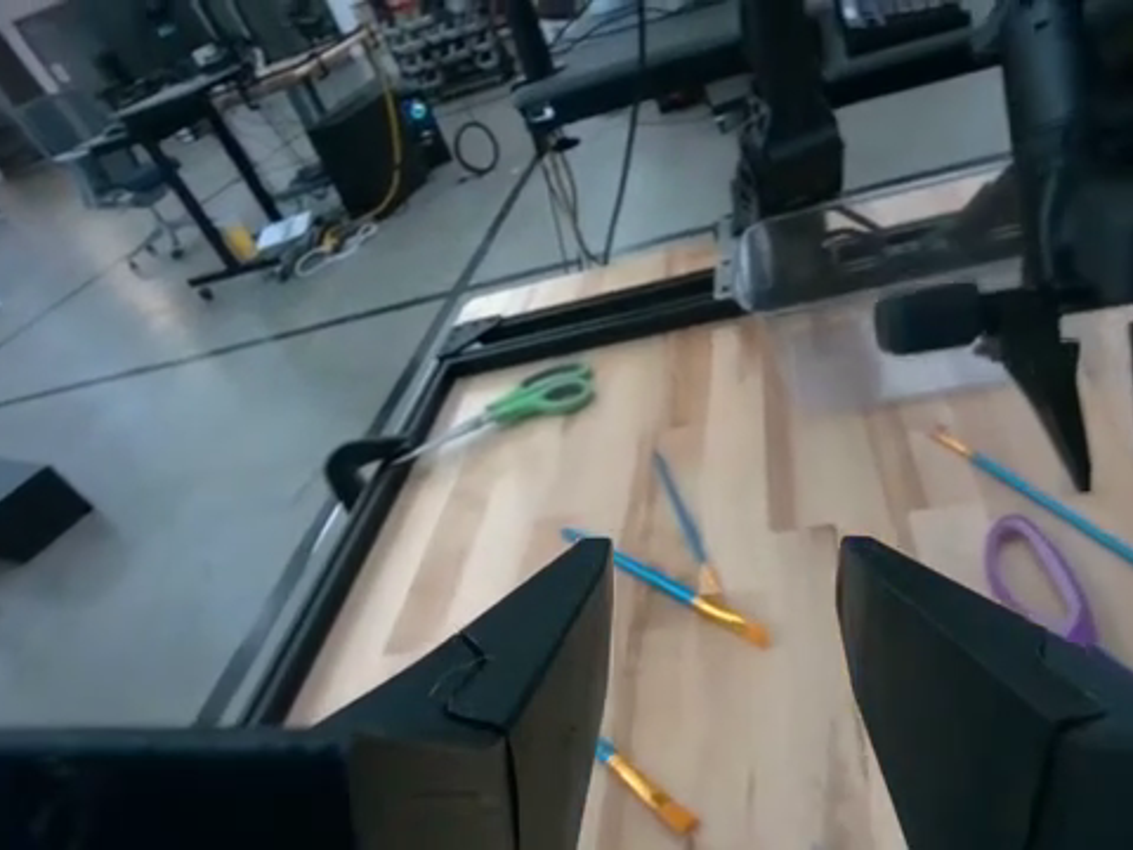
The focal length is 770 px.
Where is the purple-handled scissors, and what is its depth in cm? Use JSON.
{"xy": [1016, 527], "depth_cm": 43.5}
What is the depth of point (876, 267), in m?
0.624
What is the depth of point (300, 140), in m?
5.014
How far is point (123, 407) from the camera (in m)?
3.463
